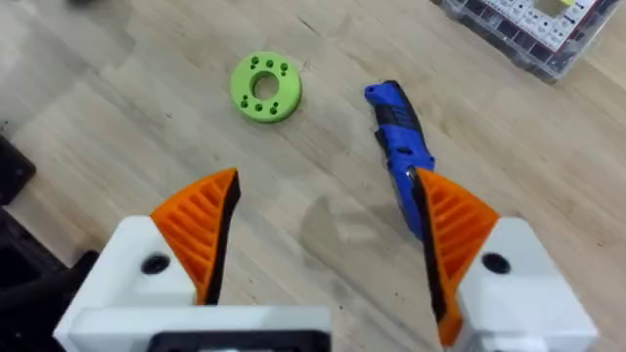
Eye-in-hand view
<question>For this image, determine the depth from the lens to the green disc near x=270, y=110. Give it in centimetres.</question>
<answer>approximately 45.4 cm</answer>
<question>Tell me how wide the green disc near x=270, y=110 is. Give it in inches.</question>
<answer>approximately 3.5 in</answer>
